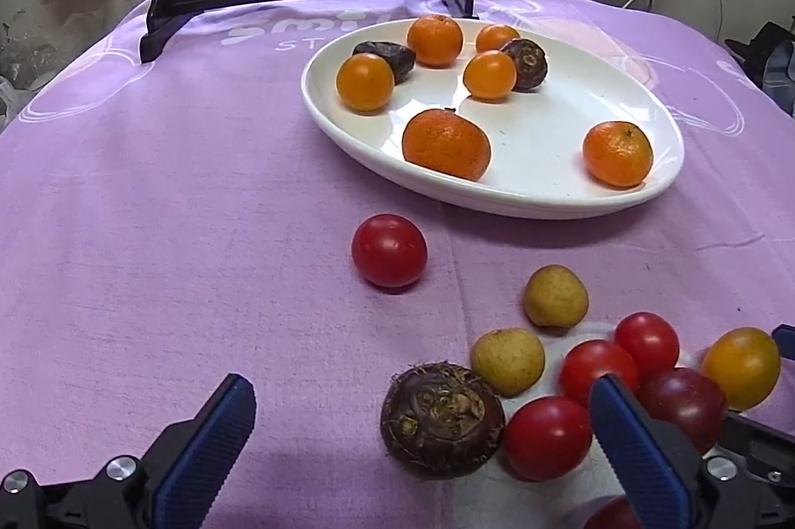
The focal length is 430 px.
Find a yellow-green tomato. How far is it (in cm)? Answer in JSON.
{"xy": [740, 367], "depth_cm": 13.9}
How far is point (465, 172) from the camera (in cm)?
19.8
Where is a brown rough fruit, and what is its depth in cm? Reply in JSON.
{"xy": [442, 420], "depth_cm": 13.1}
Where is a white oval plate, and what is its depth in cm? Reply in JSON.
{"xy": [566, 138], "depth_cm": 26.8}
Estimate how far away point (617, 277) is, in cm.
20.0
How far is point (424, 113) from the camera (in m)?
0.199
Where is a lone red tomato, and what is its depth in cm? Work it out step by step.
Location: (389, 250)
Edge pixels: (350, 252), (428, 252)
Apparent span = 428 − 350 = 78 px
Physical span ≈ 3.2 cm
Distance = focal length × physical span ÷ apparent span = 430 × 3.2 ÷ 78 = 17.6 cm
